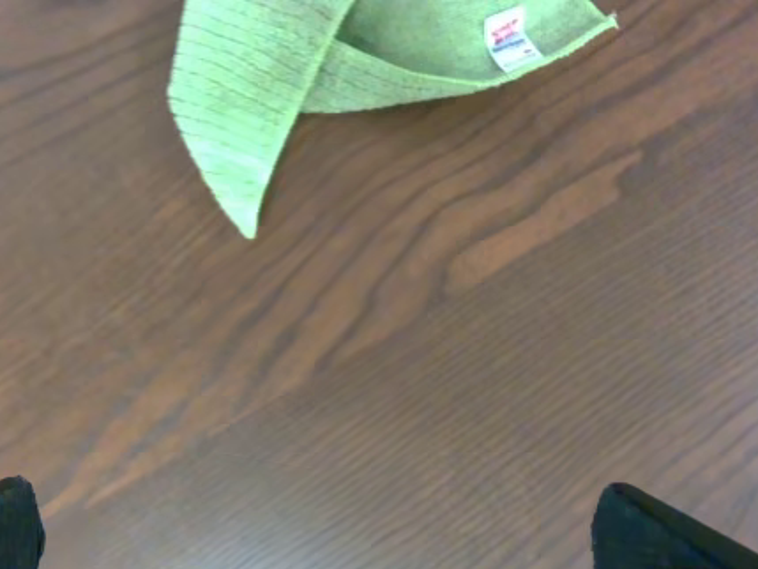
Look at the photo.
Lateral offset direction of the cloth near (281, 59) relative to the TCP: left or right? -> Should be left.
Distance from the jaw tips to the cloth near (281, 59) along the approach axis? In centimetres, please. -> Around 24.9 cm forward.
